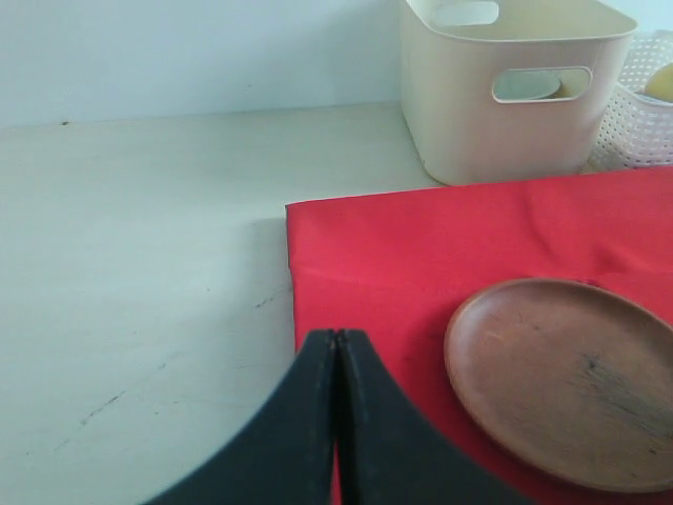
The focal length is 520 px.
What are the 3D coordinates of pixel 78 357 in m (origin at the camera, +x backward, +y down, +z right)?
(-0.336, 0.082, -0.164)

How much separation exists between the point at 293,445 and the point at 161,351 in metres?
0.29

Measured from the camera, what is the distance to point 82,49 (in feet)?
1.90

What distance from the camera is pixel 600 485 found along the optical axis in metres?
0.23

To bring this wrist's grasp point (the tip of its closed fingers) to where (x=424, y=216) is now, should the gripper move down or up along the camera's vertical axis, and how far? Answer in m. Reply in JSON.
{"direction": "up", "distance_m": 0.042}

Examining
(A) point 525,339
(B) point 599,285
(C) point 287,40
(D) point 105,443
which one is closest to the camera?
(D) point 105,443

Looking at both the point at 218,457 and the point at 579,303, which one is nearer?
the point at 218,457

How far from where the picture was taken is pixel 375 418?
7.9cm

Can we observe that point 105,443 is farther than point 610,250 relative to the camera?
No

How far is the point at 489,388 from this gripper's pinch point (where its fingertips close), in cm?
19.9

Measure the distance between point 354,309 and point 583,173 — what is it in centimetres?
29.0

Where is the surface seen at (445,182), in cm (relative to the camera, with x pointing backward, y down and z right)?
(-48.6, -4.4, 10.4)

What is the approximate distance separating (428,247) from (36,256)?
0.31 meters

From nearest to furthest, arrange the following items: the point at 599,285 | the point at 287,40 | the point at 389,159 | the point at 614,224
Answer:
1. the point at 599,285
2. the point at 614,224
3. the point at 389,159
4. the point at 287,40

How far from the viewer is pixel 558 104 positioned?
42.5cm

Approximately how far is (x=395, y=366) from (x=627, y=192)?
0.27m

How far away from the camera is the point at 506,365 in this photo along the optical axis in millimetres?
302

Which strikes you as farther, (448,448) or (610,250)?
(610,250)

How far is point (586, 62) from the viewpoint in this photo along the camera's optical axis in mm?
403

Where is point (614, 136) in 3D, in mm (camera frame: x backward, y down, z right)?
(-474, -84, 254)

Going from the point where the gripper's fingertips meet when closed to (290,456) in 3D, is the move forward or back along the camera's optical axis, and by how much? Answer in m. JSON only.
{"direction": "back", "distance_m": 0.051}

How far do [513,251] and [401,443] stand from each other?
345mm

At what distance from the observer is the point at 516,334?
32.0 cm

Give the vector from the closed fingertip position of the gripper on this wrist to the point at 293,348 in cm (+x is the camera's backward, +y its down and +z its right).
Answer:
(-21.6, 4.6, -2.8)

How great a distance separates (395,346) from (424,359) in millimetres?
19

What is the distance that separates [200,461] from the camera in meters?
0.28

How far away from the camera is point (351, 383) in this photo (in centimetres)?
9.0
